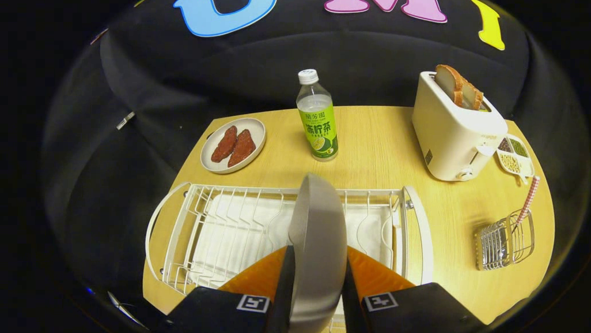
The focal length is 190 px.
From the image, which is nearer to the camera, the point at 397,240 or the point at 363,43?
the point at 397,240

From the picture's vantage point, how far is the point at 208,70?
50.2cm

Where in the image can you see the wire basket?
(505, 241)

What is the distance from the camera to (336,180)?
0.360 m

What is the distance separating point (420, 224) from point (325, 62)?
1.661 feet

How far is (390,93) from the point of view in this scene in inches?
19.51

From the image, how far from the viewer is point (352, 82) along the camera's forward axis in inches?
19.39

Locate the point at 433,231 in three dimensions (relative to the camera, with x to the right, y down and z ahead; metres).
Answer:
(0.230, 0.127, 0.239)

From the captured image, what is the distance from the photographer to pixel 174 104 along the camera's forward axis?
2.051 feet

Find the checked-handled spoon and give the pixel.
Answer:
(527, 202)

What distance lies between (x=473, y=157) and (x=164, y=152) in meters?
1.072

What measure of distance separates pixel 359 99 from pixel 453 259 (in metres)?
0.550

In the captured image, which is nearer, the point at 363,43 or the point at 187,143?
the point at 363,43

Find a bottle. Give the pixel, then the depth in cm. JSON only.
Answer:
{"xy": [317, 116], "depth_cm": 30.0}

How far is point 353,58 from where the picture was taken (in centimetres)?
42.4

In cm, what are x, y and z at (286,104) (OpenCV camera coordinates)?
(-3.4, -23.8, 60.1)

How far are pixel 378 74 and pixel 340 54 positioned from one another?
13.1 cm

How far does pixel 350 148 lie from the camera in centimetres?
40.1

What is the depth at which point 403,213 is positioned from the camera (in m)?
0.220

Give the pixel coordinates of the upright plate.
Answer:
(318, 234)

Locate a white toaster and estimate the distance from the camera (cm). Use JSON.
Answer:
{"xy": [456, 130], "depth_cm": 19.8}

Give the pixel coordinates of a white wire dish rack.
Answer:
(220,228)

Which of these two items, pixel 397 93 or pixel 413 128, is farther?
pixel 397 93
